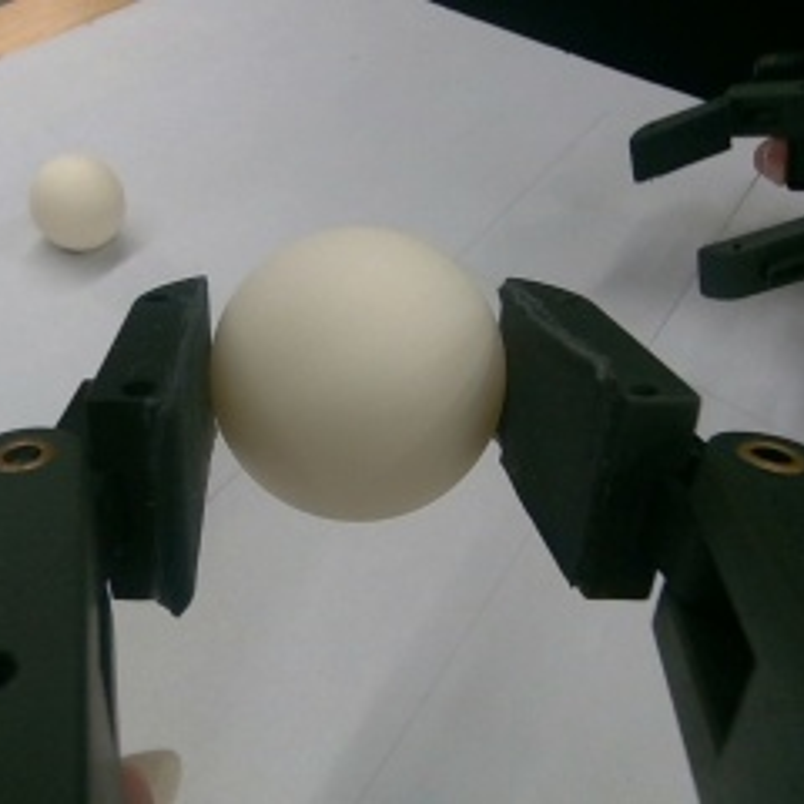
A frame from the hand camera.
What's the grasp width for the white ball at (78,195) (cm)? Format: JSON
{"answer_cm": 3.8}
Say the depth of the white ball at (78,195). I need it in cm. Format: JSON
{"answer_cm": 29.6}
